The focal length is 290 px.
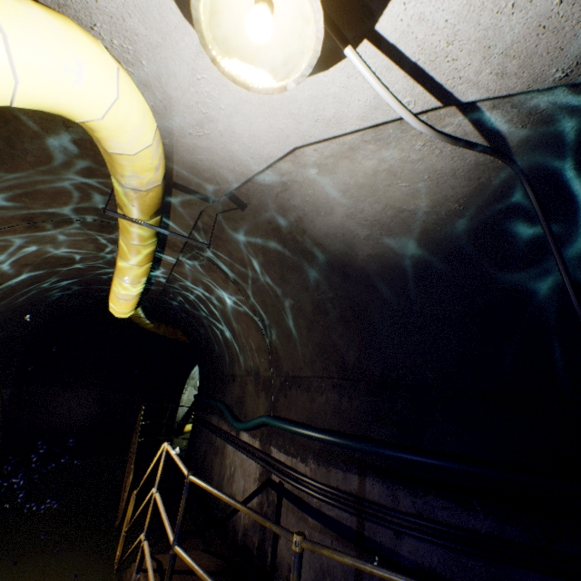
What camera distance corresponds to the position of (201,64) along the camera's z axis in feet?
5.63

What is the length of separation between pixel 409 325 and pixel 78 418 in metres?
11.9

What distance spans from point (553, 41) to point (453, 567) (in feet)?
11.6

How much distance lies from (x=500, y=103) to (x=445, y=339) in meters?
1.84

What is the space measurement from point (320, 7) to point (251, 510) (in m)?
2.66

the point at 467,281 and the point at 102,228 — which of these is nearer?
the point at 467,281

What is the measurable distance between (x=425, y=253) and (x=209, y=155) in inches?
79.8

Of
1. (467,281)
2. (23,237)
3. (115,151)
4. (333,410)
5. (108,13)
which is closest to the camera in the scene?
(108,13)

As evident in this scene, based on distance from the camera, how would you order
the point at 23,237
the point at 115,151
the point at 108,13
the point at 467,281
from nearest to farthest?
the point at 108,13 → the point at 115,151 → the point at 467,281 → the point at 23,237

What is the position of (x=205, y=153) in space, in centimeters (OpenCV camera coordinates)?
(-70, -112, 238)

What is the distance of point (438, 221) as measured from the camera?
7.88 ft

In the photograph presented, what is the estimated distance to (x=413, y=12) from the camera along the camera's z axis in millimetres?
1368

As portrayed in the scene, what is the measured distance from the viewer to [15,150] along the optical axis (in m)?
2.43

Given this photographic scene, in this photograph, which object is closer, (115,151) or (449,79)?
(449,79)

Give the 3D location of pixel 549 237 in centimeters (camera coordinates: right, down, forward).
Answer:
(180, -37, 202)

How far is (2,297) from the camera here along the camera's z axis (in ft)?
15.5

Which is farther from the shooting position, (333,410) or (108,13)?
(333,410)

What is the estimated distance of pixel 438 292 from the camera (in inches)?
104

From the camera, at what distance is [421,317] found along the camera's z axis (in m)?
2.74

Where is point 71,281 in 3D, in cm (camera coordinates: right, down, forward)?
(-435, -17, 577)

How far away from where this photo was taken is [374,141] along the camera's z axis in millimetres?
2141

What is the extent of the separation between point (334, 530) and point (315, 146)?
357 cm

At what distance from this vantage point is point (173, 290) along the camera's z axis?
6.30 metres
